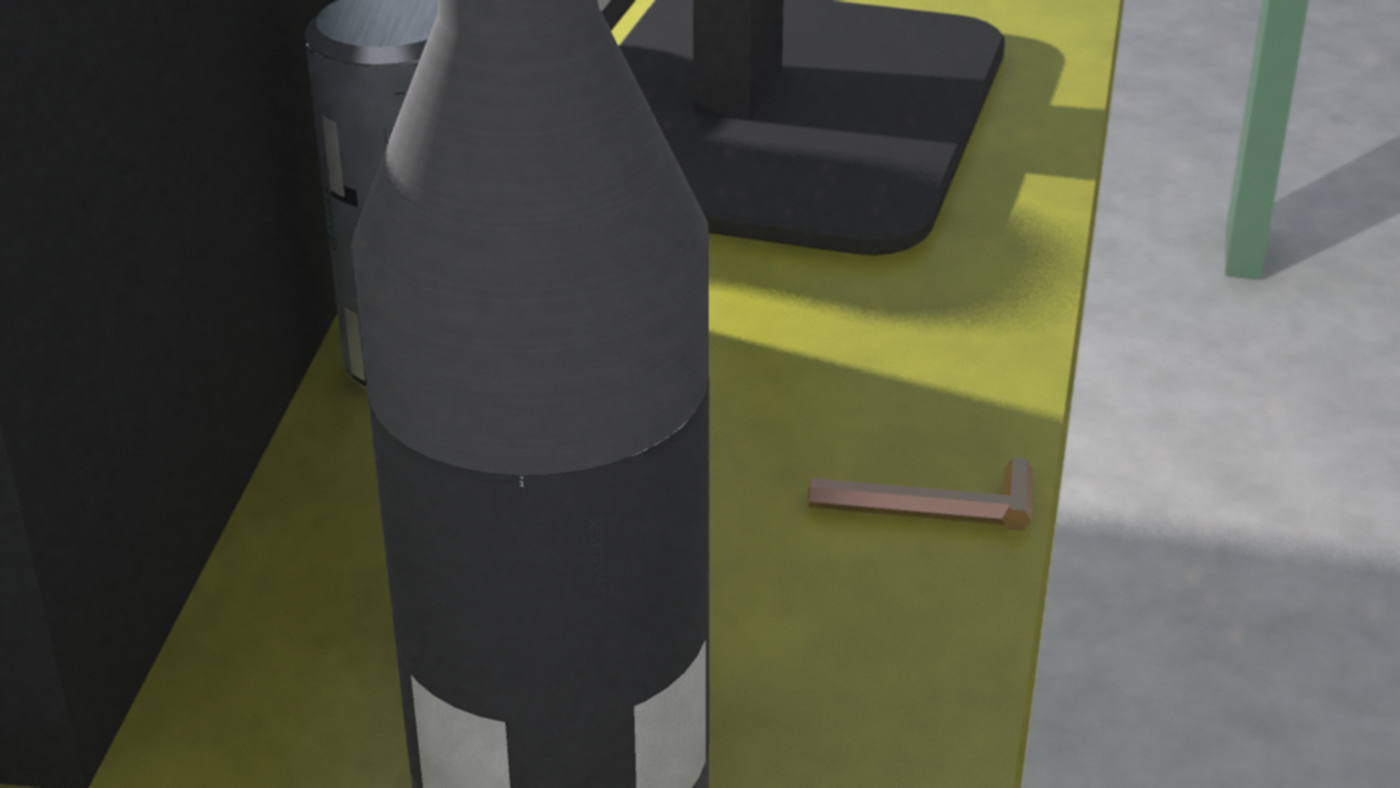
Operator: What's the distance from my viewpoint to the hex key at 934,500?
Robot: The camera sees the hex key at 934,500 at a depth of 65.9 centimeters.
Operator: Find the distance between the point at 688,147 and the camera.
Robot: From the viewpoint of this photo, the point at 688,147 is 85.8 centimeters away.
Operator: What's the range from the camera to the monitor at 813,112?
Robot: The camera is separated from the monitor at 813,112 by 88.5 centimeters.
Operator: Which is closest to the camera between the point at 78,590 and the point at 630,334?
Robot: Between the point at 78,590 and the point at 630,334, the one that comes first in depth is the point at 630,334.
